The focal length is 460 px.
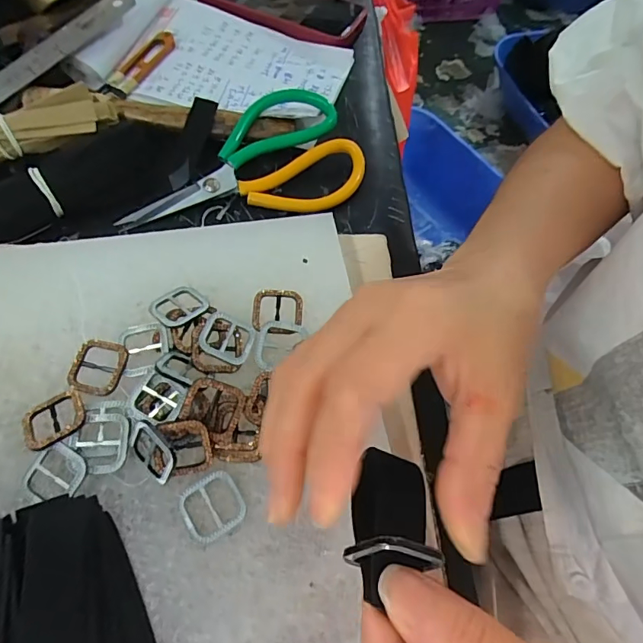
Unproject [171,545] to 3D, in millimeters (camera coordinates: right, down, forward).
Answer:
(-69, 103, 214)

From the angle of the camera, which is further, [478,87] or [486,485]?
[478,87]

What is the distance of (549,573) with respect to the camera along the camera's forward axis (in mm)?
310

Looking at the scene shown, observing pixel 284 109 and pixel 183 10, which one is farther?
pixel 183 10

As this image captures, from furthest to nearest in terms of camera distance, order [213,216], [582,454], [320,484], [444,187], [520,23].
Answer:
[520,23] > [444,187] > [213,216] > [582,454] > [320,484]

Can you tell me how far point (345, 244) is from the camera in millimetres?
320

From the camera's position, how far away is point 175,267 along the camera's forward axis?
10.80 inches

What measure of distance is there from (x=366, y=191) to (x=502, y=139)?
1.459 m

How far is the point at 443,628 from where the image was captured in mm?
131

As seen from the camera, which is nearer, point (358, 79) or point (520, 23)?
point (358, 79)

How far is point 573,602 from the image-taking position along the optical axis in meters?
0.300

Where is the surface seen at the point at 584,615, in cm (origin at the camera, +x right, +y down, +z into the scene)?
(16.9, 18.9, 29.9)

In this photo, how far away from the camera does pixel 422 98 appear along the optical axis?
1614mm

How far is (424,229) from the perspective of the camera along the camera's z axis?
4.320 feet

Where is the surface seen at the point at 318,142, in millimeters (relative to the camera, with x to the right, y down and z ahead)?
(-2, -148, 374)

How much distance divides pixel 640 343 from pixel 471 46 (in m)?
2.026

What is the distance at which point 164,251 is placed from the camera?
0.278 metres

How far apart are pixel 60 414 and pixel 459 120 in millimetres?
1669

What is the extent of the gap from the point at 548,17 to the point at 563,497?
2.553 m

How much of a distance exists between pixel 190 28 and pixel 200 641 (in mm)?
475

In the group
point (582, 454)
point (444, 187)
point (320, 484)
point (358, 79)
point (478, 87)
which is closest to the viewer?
point (320, 484)

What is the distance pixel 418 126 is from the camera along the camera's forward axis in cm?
124.4

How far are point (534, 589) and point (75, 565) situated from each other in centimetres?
29.1
